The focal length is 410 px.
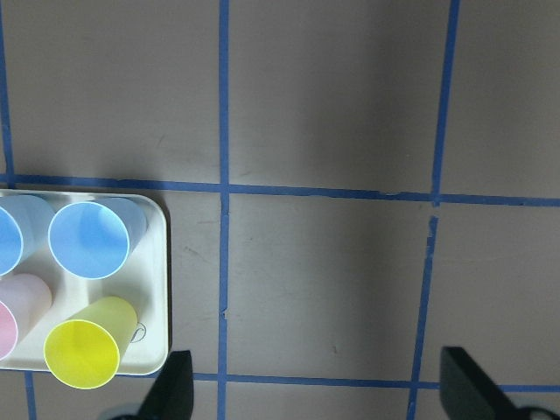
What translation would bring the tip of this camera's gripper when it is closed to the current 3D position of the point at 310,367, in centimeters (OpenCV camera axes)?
(2.2, 13.6, 34.5)

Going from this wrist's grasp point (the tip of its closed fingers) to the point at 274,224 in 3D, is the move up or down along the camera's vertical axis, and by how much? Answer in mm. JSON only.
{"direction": "up", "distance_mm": 43}

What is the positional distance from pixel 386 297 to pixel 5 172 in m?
0.461

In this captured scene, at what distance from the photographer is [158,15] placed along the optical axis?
0.423 metres

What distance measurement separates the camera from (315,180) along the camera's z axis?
459 mm

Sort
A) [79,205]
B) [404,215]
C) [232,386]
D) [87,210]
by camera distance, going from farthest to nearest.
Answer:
1. [232,386]
2. [404,215]
3. [87,210]
4. [79,205]

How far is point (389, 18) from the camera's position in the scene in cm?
42.5

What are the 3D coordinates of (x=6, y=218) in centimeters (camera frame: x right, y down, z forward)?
(-30.5, 0.7, 44.7)

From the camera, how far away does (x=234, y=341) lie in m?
0.497

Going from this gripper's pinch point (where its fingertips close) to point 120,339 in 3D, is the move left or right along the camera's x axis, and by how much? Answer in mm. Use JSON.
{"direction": "left", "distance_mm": 178}

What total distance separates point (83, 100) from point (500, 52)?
1.480 feet

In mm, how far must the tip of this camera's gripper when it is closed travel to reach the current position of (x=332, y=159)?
319

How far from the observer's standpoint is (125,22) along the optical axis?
0.424 m

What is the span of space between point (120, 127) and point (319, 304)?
1.004 ft

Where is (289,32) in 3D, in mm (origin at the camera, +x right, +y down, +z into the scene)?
(7, -188, 427)

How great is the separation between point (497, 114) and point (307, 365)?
36.7cm

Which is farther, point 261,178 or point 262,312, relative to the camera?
point 262,312

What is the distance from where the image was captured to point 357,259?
1.567 ft

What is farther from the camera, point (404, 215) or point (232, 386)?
point (232, 386)

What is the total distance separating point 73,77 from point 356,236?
0.358 metres

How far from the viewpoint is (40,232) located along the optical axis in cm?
42.1

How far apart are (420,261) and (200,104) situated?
309 millimetres

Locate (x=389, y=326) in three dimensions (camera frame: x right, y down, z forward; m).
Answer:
(0.131, 0.141, 0.495)

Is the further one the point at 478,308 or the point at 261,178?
the point at 478,308

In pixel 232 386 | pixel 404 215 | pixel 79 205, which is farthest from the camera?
pixel 232 386

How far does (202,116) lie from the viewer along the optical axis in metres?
0.444

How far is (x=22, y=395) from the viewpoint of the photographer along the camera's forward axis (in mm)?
507
